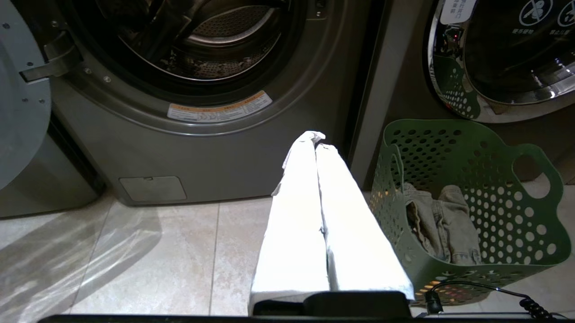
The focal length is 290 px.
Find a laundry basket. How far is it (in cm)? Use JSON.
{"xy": [440, 153], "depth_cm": 73.9}
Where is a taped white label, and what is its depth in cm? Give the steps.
Position in the image: (228, 112)
Edge pixels: (168, 116), (272, 101)
Size in pixels = √((272 − 168)² + (116 − 101)²) = 105 px
Real size ≈ 23.3 cm
Depth = focal length × real size / size in pixels = 290 × 23.3 / 105 = 64.4 cm
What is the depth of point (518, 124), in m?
0.69
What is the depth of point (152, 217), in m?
0.83
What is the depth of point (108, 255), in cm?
76.2
